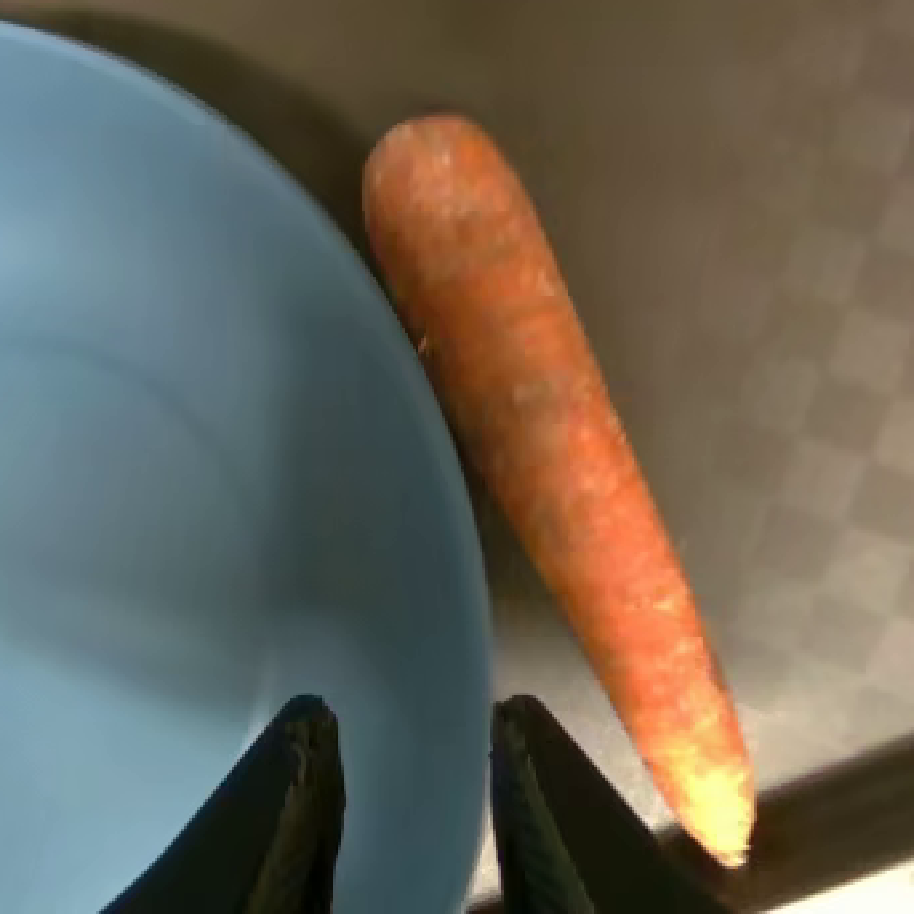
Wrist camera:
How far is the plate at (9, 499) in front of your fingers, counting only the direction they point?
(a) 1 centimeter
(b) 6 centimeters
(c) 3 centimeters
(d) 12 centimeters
b
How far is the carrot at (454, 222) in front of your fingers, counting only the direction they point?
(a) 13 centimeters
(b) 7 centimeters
b
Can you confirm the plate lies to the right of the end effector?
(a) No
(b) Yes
a
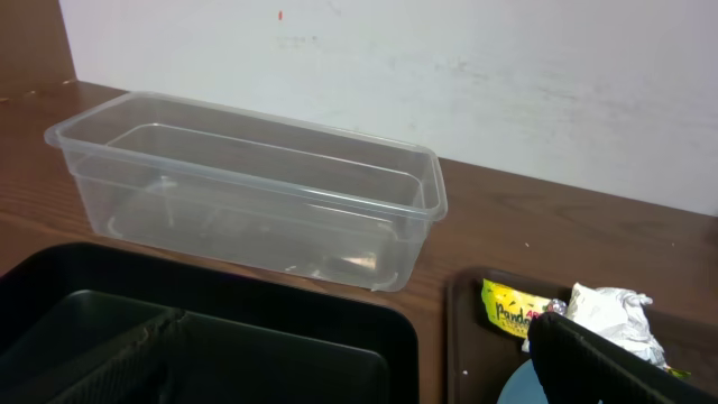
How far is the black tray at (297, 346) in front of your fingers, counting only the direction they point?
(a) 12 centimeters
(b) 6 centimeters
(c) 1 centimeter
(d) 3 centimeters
a
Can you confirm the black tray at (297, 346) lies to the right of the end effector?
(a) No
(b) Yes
a
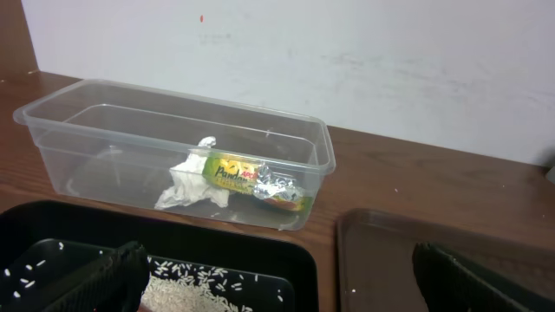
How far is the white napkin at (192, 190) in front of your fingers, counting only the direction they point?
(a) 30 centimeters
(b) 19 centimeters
b
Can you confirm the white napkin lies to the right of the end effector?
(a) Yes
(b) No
b
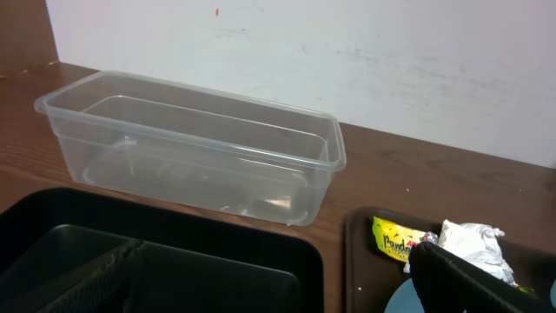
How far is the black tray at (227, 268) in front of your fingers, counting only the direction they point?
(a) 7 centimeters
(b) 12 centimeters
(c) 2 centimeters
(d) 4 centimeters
b
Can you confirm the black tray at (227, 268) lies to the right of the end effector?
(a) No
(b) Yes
a
